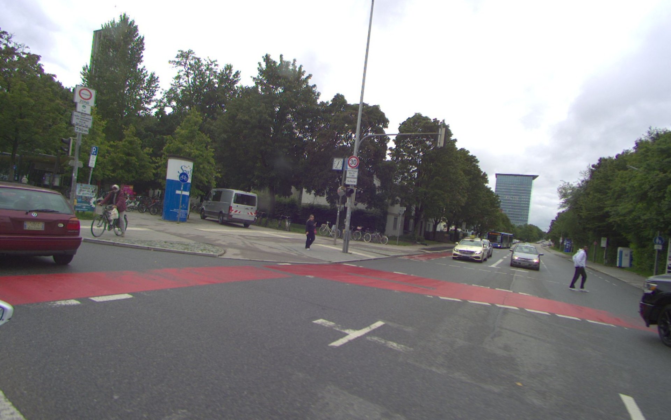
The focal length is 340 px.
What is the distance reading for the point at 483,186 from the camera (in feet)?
167

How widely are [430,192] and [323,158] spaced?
36.1ft

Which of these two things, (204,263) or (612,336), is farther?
(204,263)

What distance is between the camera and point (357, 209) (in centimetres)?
3715

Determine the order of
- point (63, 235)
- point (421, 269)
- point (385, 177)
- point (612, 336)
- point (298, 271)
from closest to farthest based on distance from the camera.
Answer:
point (63, 235), point (612, 336), point (298, 271), point (421, 269), point (385, 177)

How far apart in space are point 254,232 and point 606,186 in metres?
40.1

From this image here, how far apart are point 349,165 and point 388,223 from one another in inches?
948

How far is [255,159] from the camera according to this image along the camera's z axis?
32416 mm

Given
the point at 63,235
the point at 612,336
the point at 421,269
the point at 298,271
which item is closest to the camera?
the point at 63,235

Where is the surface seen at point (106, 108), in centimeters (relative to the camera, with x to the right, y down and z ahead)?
(-2745, -1265, 4096)

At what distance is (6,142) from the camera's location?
853 inches

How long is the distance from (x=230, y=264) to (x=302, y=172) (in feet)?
73.3

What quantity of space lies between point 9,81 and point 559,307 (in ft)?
109

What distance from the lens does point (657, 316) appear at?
22.7 feet

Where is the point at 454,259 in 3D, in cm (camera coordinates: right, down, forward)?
(768, 250, 2261)

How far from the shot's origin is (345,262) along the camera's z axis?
1414 cm

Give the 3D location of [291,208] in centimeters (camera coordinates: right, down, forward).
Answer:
(-548, -128, 4153)

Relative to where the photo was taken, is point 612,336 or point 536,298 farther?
point 536,298

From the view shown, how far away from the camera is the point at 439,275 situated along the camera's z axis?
12.8 m

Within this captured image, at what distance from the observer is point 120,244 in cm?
1016

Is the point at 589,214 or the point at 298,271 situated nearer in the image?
the point at 298,271

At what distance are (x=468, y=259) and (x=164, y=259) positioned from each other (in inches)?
735

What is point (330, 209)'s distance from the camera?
38.7 metres
